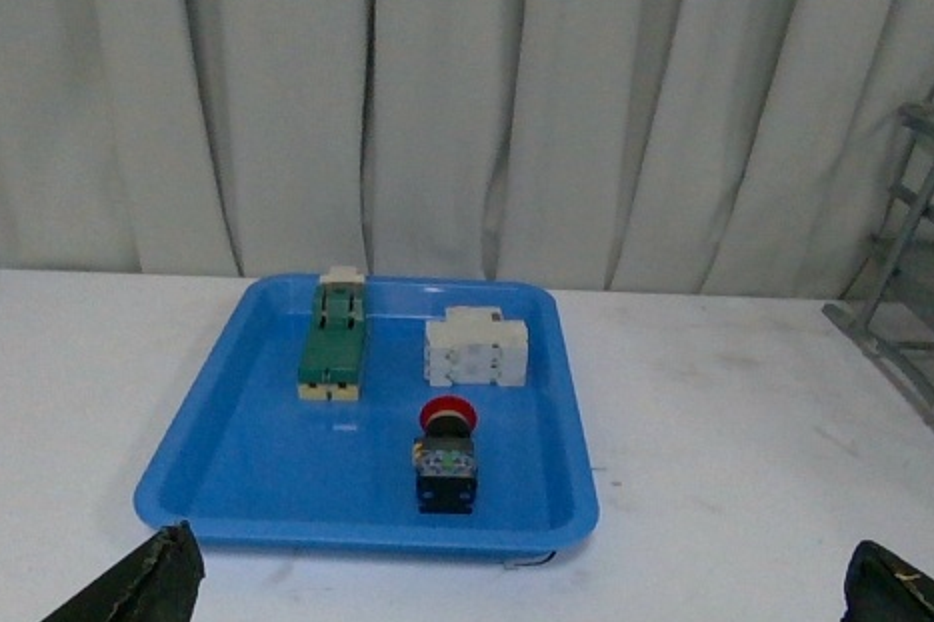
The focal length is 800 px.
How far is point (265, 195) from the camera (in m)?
0.707
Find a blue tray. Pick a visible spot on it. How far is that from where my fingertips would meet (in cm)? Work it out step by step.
Where the fingertips would meet: at (507, 533), depth ≈ 10.2 cm
Blue tray: at (267, 469), depth ≈ 52.7 cm
Ahead = object depth − fingertip depth = 52.7 − 10.2 = 42.5 cm
Right of the fingertips ≈ -12.1 cm
Down from the fingertips ≈ 4.7 cm
Distance = √(ahead² + right² + down²) = √(42.5² + (-12.1)² + 4.7²) = 44.4 cm
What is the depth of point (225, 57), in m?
0.639
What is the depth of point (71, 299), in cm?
72.5
